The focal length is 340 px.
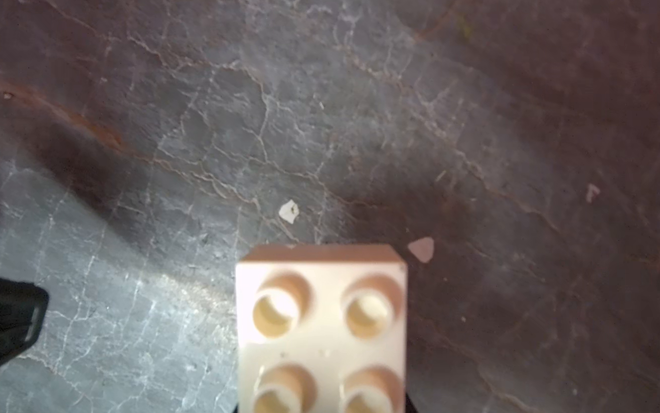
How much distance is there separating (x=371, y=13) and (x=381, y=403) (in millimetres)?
107

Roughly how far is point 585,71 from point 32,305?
0.174 meters

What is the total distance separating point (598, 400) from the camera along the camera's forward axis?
124 mm

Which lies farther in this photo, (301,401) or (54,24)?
(54,24)

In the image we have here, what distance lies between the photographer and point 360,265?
6.3cm

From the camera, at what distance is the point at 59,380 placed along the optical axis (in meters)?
0.121

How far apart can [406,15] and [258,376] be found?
110mm

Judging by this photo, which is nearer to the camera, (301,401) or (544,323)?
(301,401)

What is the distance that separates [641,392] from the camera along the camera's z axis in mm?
124

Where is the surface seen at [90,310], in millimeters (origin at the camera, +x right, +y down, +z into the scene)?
(-88, 36, 119)

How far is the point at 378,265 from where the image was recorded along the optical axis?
63 millimetres

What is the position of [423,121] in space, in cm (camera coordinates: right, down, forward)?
(3.2, -2.7, 11.7)

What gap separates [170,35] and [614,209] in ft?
0.532

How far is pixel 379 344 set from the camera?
6.2 centimetres

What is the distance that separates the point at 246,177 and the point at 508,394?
119 mm

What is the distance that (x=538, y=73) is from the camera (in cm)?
11.6

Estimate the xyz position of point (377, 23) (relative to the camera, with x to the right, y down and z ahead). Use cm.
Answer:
(1.5, -5.7, 11.4)

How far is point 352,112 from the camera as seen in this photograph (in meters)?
0.116

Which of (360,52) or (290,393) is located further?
(360,52)

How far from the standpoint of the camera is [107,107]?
115mm

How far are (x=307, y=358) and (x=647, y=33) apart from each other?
0.145 metres
